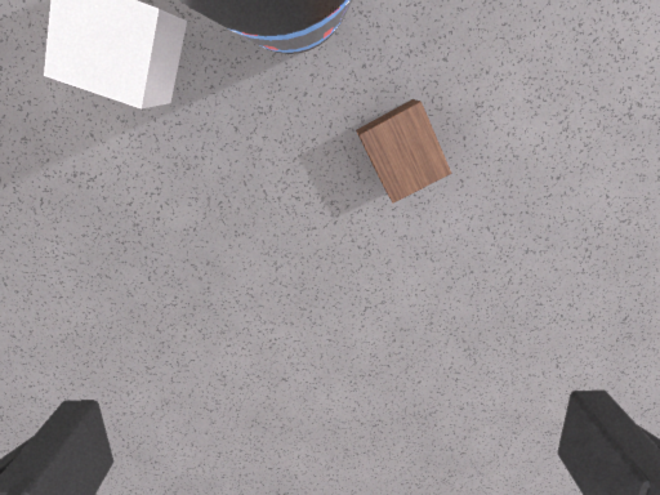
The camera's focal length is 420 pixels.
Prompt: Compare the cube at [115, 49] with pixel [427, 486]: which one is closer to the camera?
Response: The cube at [115, 49].

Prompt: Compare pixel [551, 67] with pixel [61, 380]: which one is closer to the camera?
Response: Pixel [551, 67].

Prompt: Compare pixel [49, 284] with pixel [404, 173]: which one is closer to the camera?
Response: Pixel [404, 173].

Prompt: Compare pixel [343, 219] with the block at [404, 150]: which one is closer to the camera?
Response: The block at [404, 150].

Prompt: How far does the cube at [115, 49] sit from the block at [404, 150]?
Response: 150 mm.

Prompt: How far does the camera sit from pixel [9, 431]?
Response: 331 mm.

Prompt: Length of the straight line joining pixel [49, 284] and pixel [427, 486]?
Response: 339 mm.

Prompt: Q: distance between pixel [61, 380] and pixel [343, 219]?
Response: 242 mm.

